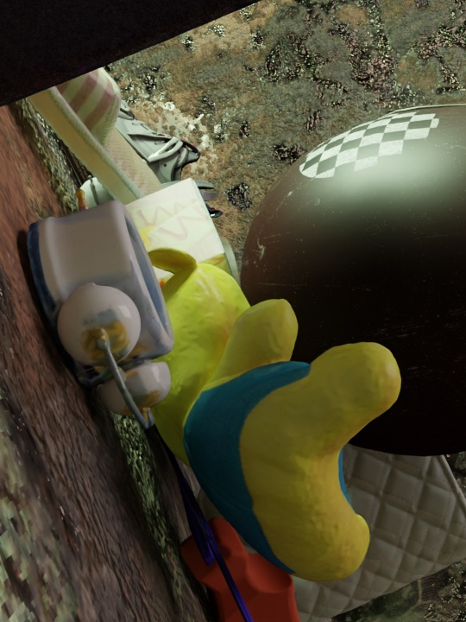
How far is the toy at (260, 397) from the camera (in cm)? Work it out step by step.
Endpoints: (151, 251), (346, 577)
Physical span ≈ 21.5 cm
Apparent span = √((346 - 151)² + (577 - 251)²) = 380 px
Focal length ≈ 790 px
Distance = focal length · physical span / apparent span = 790 · 21.5 / 380 = 44.7 cm
